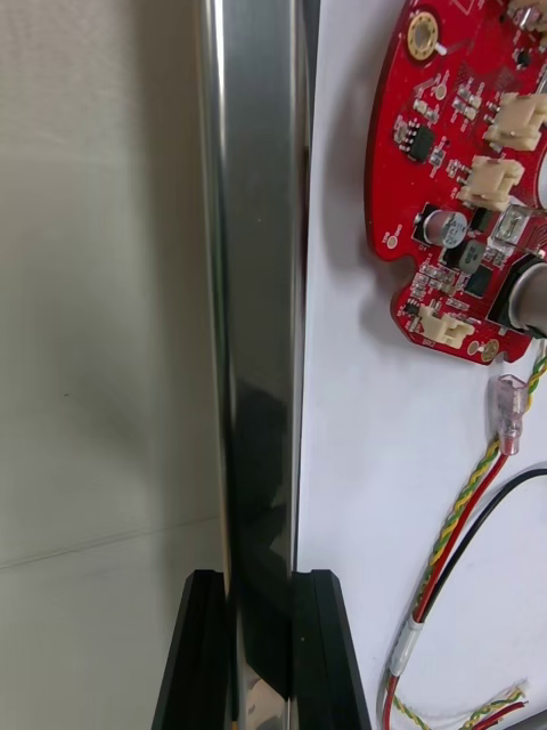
### Is it the case that the spot at (374,376) is closer to the camera than the spot at (186,237)?
no

### Which is closer: the spot at (479,213), the spot at (99,81)? Answer in a sentence.
Of the spot at (479,213) and the spot at (99,81), the one in front from the camera's view is the spot at (99,81).

### distance camera the spot at (147,123)
Answer in a sentence.
Relative to the camera, the spot at (147,123) sits at a depth of 90 mm.

### Can you tell how far the spot at (91,528) is from the camera? Answer in a sentence.
The distance between the camera and the spot at (91,528) comes out to 118 mm.

### Let me know the depth of the spot at (66,309). Answer in a sentence.
From the viewpoint of this photo, the spot at (66,309) is 98 mm away.

### Please estimate how far the spot at (479,213) lies from the spot at (374,376). Answer in a sentence.
The spot at (479,213) and the spot at (374,376) are 50 mm apart.

